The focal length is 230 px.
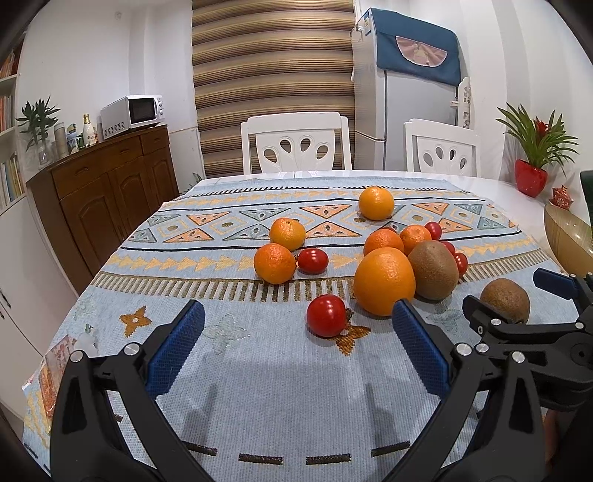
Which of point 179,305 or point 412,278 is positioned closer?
point 412,278

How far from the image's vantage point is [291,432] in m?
0.106

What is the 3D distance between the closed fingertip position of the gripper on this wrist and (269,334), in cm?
7.0

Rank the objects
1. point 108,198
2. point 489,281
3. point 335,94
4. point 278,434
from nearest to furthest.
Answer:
point 278,434 → point 489,281 → point 108,198 → point 335,94

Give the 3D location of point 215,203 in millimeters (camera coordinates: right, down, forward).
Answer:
(-156, -66, 417)

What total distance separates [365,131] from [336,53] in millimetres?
795

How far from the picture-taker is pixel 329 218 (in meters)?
0.345

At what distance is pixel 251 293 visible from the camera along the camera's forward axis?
0.220m

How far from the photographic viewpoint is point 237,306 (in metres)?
0.206

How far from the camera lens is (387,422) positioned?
0.105 metres

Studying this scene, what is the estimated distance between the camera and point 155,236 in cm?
32.1

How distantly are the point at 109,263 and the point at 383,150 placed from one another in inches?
50.38

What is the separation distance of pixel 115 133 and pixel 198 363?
1708mm

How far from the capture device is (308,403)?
0.411 ft

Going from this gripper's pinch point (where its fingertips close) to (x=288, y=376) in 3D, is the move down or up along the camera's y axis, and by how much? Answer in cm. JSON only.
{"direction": "down", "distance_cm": 6.6}

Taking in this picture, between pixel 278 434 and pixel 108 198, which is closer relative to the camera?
pixel 278 434

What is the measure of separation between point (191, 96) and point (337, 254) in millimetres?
1962

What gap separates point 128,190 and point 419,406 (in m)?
1.566

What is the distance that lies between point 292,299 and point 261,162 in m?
0.631

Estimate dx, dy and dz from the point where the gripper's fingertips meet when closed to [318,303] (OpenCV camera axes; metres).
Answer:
(0.017, 0.016, 0.039)

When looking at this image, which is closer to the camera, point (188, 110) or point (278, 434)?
point (278, 434)

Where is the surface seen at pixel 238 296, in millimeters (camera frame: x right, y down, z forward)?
(-57, 58, 215)

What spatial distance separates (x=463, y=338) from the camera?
14.8cm

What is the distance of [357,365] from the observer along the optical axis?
0.486 feet

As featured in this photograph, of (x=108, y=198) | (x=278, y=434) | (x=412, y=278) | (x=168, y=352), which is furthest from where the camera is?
(x=108, y=198)

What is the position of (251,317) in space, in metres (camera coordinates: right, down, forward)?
(-0.040, 0.071, 0.194)

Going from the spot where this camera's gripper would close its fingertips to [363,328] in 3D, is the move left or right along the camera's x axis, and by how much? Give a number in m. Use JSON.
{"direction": "right", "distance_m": 0.057}
